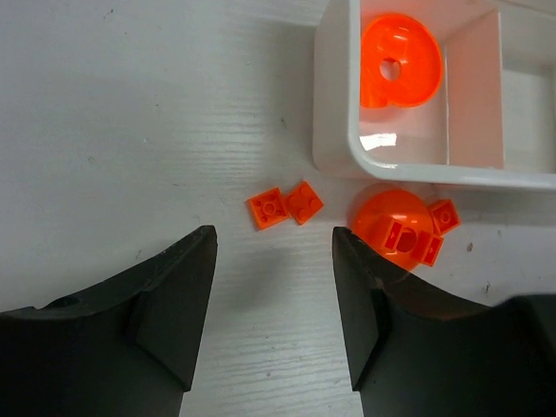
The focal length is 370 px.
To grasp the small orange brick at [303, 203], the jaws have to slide right.
